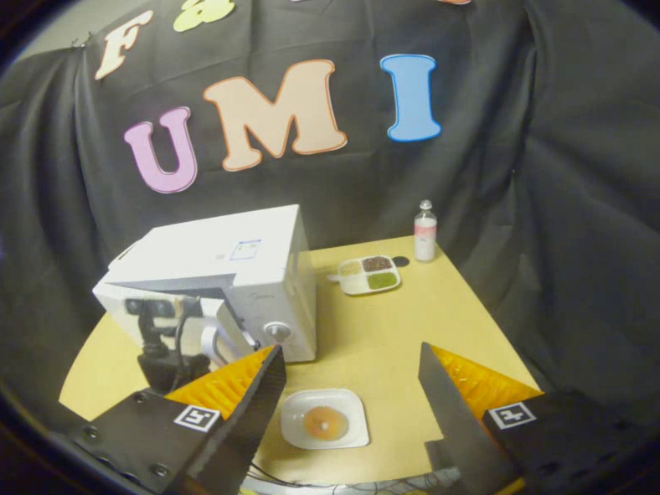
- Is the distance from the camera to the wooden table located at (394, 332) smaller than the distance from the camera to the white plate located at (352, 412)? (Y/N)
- N.
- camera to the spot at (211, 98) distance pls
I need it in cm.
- 59.5 cm.
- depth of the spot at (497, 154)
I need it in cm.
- 66.7 cm.
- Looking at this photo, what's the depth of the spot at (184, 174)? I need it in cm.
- 72.9 cm.
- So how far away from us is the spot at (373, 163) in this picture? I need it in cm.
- 72.0 cm.
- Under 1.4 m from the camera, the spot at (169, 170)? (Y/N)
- Y.
